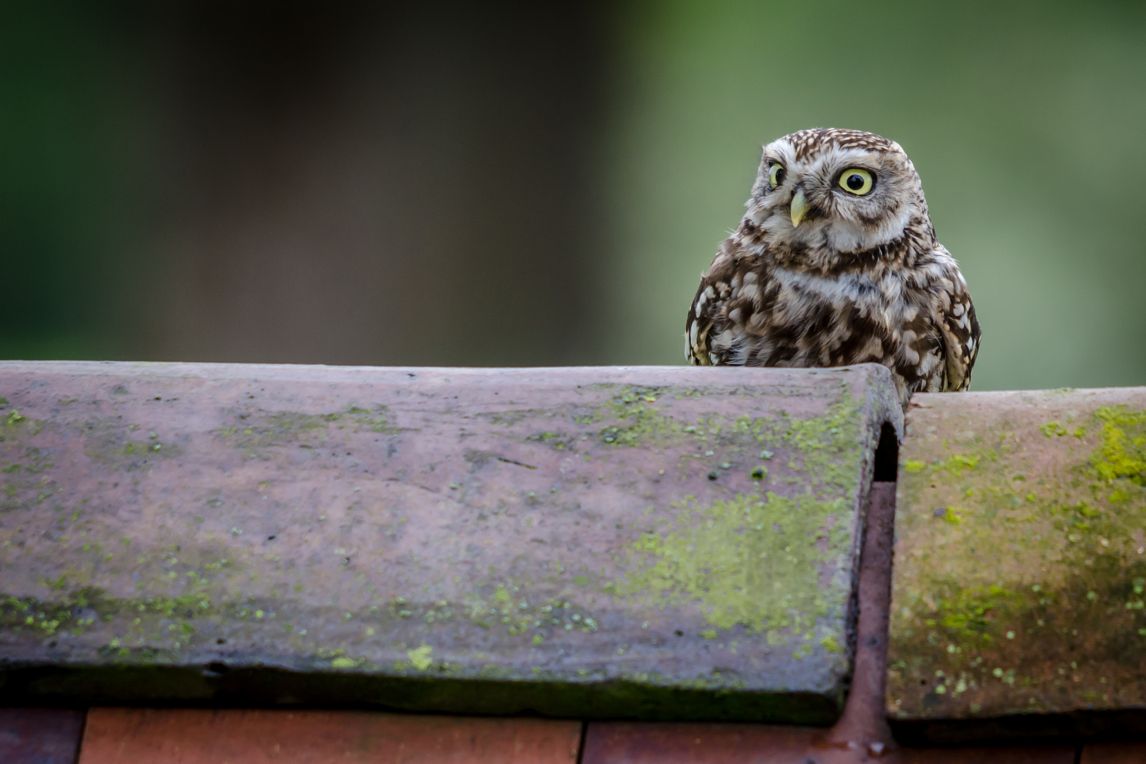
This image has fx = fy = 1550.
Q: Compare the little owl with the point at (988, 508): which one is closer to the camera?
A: The point at (988, 508).
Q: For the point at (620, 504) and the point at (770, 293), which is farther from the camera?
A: The point at (770, 293).
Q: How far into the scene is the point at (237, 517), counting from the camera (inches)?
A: Roughly 16.4 inches.
